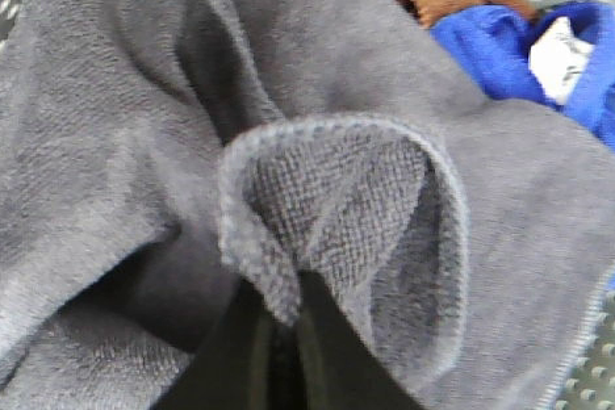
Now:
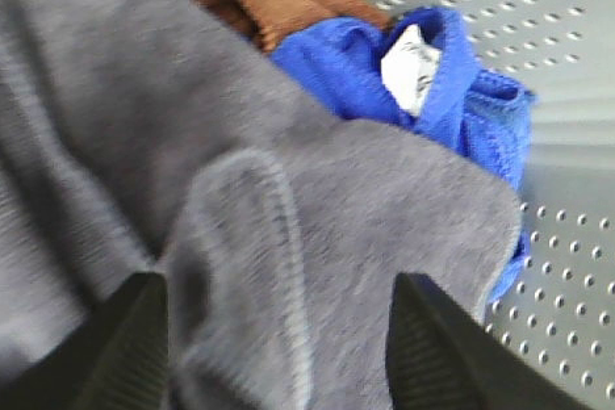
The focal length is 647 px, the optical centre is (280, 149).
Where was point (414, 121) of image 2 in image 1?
[560, 108]
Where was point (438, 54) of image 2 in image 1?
[587, 47]
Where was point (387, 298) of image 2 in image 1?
[515, 270]
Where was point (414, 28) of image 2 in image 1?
[564, 20]
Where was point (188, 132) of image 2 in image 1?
[360, 93]
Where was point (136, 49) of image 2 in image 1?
[318, 15]
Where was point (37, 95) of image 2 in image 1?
[245, 46]
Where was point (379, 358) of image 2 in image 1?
[501, 323]
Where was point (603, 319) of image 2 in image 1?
out of view
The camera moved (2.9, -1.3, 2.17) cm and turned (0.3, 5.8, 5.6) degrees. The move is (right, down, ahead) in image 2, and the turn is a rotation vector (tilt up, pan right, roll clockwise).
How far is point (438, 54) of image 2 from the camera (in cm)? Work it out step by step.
In image 1: (587, 47)
Lens distortion: small
Corrected for the turn = (587, 47) rotated by (-0.3, -5.8, -5.6) degrees = (499, 29)
Shift in x = 499 - 438 = 61 px
Pixels from centre = 499 - 280 = 219 px
Depth = (focal length * move right - pixels from centre * move ahead) / shift = (647 * 2.9 - 219 * 2.17) / 61 = (1876.3 - 475.23) / 61 = 1401.07 / 61 = 23.0 cm
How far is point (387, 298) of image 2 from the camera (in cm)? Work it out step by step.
In image 1: (515, 270)
Lens distortion: small
Corrected for the turn = (515, 270) rotated by (-0.3, -5.8, -5.6) degrees = (454, 250)
Shift in x = 454 - 387 = 67 px
Pixels from centre = 454 - 280 = 174 px
Depth = (focal length * move right - pixels from centre * move ahead) / shift = (647 * 2.9 - 174 * 2.17) / 67 = (1876.3 - 377.58) / 67 = 1498.72 / 67 = 22.4 cm
